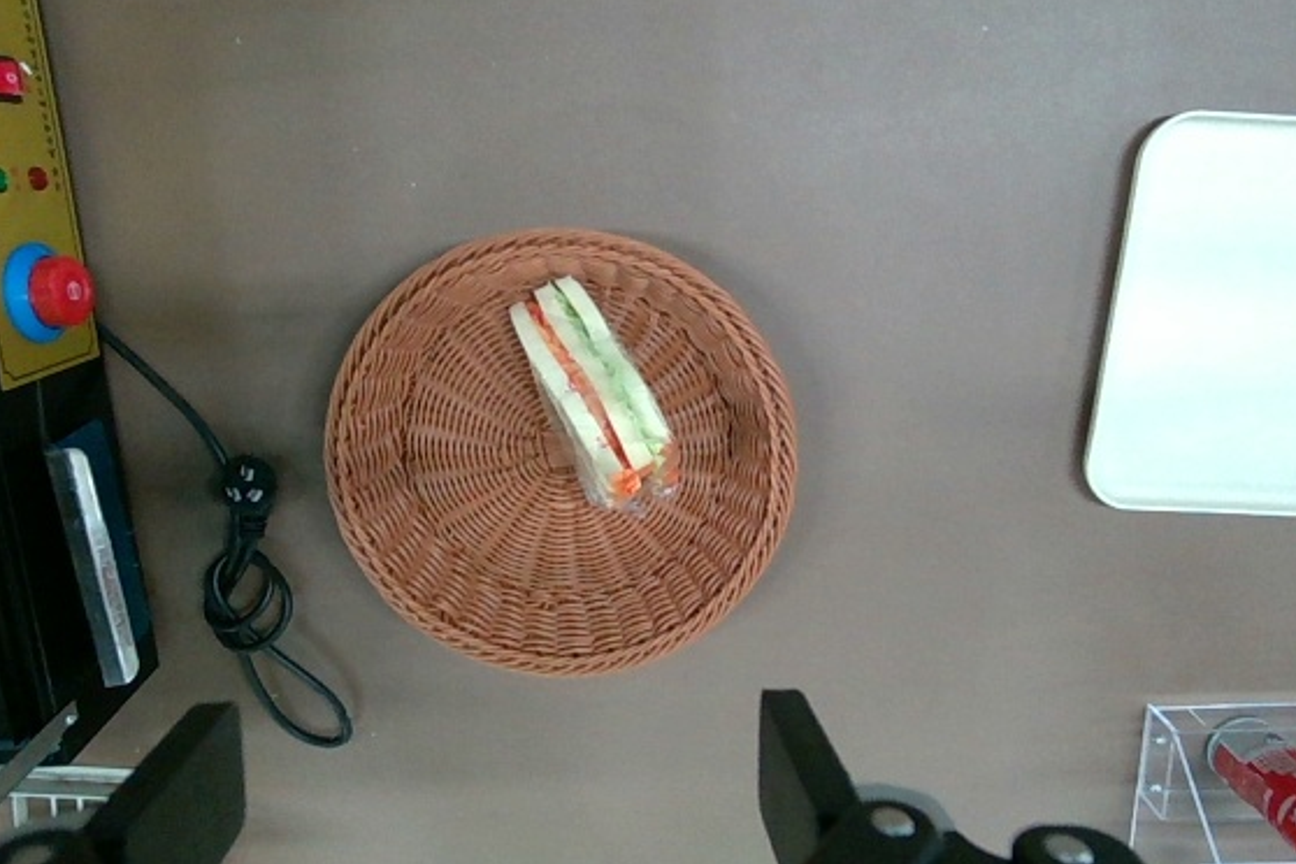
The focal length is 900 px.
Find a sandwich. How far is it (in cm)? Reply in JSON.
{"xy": [595, 391], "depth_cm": 50.7}
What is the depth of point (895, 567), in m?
0.636
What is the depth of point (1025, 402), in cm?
61.0
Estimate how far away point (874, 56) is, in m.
0.561
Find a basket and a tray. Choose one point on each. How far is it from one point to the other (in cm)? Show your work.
Basket: at (458, 549), depth ≈ 61.5 cm
Tray: at (1250, 317), depth ≈ 59.6 cm
Gap across the image ≈ 55.4 cm
Depth gap = 61.5 − 59.6 = 1.9 cm
Straight-line distance = √(gap across the image² + depth gap²) = √(55.4² + 1.9²) = 55.4 cm
